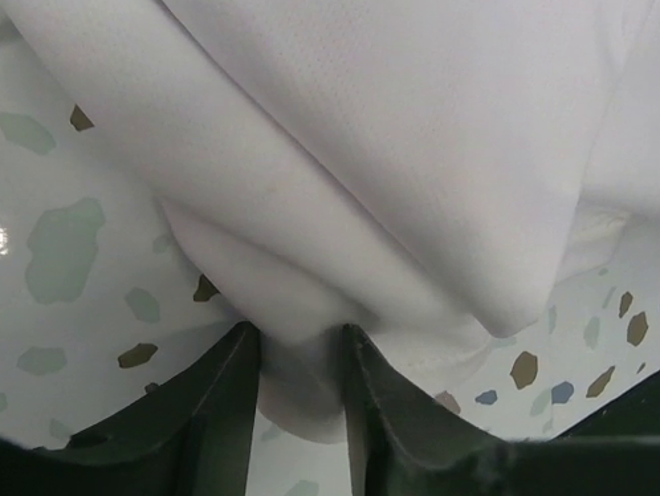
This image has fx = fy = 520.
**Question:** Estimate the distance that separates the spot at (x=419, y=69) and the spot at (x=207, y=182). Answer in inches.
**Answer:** 2

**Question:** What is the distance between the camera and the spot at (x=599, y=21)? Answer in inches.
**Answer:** 5

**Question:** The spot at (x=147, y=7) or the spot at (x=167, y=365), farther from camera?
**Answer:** spot at (x=167, y=365)

